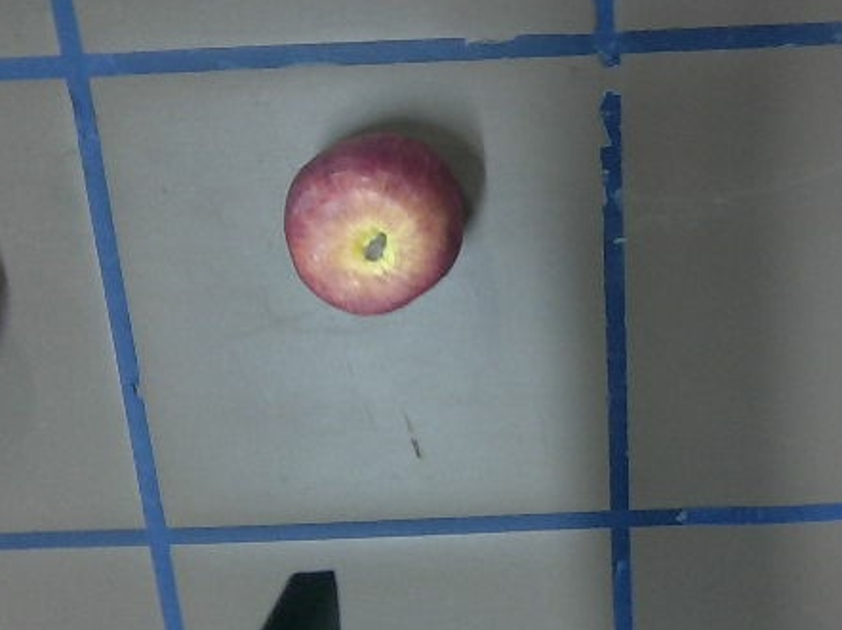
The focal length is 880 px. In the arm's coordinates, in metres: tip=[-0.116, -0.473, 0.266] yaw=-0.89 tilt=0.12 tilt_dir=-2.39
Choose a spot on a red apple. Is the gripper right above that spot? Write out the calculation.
Red apple: at (374, 210)
Where the gripper would land: (558, 258)
Error right in the image ~ -0.074 m
Error up in the image ~ 0.037 m
Image right, in the arm's axes = (cos(yaw), sin(yaw)) = (cos(-0.89), sin(-0.89)) = (0.629, -0.777)
Image up, in the arm's axes = (-sin(yaw), cos(yaw)) = (0.777, 0.629)
Move = error right * image right + error up * image up = -0.074 * (0.629, -0.777) + 0.037 * (0.777, 0.629) = (-0.018, 0.081) m
Goal = tip + move = (-0.116, -0.473) + (-0.018, 0.081) = (-0.134, -0.392) m
Length of the move = sqrt((-0.018)**2 + 0.081**2) = 0.083 m
Lined up (within 0.02 m)? 0.083 >= 0.02, so no
